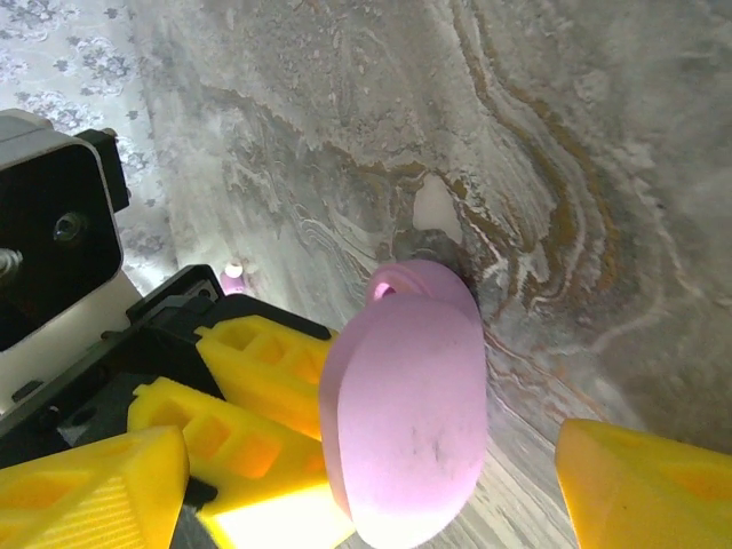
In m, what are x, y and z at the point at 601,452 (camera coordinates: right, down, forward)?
(0.041, 0.031, 0.078)

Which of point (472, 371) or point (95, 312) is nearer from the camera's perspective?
point (472, 371)

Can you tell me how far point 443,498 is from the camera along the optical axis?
10.2 cm

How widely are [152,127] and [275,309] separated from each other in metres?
0.485

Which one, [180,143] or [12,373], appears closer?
[12,373]

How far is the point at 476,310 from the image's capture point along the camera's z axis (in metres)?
0.122

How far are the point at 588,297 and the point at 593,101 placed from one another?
3.9cm

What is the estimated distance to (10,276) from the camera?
0.101 metres

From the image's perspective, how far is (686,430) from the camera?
82 mm

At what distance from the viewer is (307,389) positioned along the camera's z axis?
11.7 cm

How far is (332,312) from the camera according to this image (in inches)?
8.14

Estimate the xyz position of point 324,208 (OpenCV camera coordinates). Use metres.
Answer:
(-0.018, -0.028, 0.189)

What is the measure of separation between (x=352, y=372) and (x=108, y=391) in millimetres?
73

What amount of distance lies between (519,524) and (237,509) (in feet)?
0.274

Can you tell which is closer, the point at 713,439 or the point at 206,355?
the point at 713,439

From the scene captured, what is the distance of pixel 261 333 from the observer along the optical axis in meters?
0.133

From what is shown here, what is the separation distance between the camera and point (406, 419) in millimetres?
94

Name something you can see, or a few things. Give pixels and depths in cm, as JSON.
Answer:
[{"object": "lid", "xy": [400, 378], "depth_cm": 9.4}]
